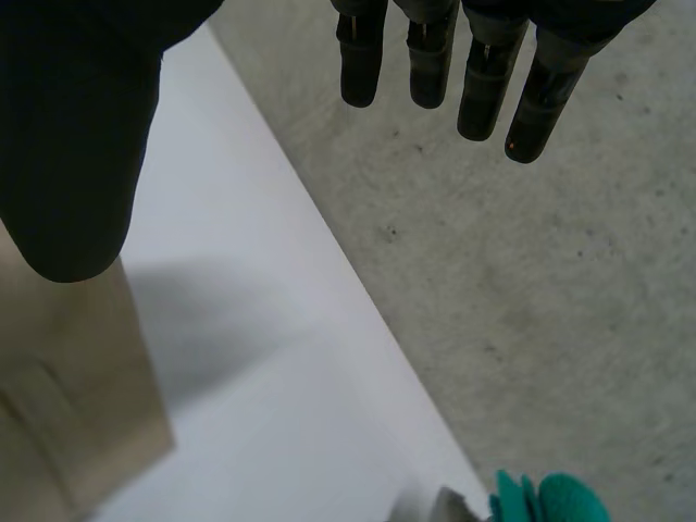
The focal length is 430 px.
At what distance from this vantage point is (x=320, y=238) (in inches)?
22.30

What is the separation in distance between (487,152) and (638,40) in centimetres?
20.0

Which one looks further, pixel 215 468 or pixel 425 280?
pixel 425 280

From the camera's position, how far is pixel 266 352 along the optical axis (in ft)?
1.074

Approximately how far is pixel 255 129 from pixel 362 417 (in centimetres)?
39.3

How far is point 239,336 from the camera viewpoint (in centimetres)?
31.0

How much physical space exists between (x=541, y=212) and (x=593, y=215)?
0.192 feet

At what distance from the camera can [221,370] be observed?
0.901 feet

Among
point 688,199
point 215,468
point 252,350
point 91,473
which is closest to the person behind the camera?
point 91,473

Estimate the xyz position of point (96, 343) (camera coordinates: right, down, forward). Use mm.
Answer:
(-123, 43, 211)

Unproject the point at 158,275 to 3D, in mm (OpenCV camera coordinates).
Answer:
(-119, 12, 272)

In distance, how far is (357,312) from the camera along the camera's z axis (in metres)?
0.535

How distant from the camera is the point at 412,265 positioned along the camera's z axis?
0.592 metres

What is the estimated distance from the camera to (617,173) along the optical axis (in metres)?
0.502

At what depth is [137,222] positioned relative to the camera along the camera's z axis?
282 millimetres

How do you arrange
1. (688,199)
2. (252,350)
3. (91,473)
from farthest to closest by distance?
(688,199)
(252,350)
(91,473)

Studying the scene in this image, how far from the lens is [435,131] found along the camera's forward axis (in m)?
0.566

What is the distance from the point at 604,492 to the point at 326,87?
0.648 metres

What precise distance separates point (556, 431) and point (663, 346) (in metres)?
0.165

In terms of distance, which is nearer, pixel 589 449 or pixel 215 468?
pixel 215 468

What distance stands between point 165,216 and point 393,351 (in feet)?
1.178

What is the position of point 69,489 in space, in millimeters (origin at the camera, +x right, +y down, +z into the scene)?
(-109, 92, 168)

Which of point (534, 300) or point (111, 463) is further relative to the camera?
point (534, 300)
